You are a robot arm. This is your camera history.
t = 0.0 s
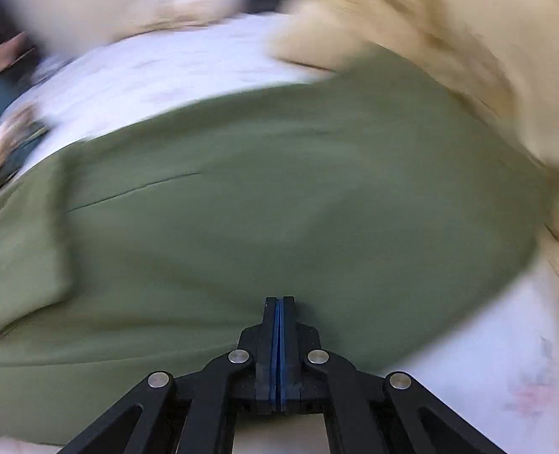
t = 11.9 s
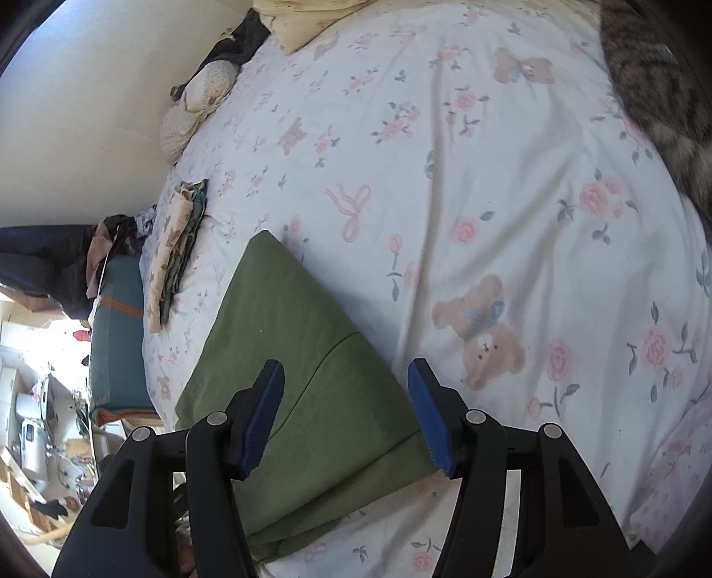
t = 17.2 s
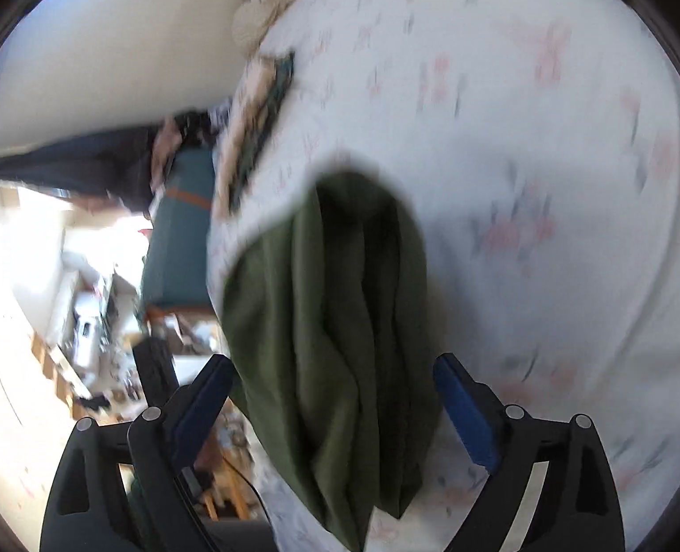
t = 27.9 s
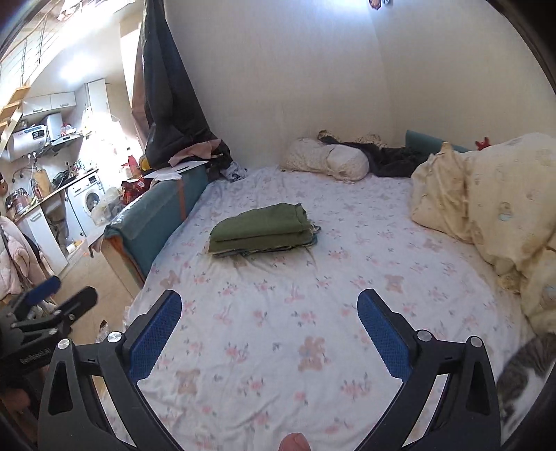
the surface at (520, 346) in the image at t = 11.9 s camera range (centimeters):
12.8
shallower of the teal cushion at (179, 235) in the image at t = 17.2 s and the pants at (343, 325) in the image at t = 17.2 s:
pants
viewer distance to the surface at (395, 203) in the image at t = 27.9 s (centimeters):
76.6
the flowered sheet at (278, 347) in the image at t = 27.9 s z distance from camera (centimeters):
37.8
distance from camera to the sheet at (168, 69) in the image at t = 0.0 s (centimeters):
30.2
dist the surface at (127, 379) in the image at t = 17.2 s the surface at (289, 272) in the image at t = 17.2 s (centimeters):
310.3
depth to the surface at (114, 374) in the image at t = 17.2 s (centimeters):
207.1
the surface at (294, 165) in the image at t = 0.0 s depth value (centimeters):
16.3
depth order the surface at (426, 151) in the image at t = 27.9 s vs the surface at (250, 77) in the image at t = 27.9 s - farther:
surface at (250, 77) in the image at t = 27.9 s
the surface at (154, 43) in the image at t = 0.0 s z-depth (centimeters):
45.9
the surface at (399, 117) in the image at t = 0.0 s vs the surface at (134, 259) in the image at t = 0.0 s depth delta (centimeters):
6.1
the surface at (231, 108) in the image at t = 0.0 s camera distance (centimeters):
19.0
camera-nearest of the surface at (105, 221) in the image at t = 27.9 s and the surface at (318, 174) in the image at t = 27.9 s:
surface at (105, 221) in the image at t = 27.9 s
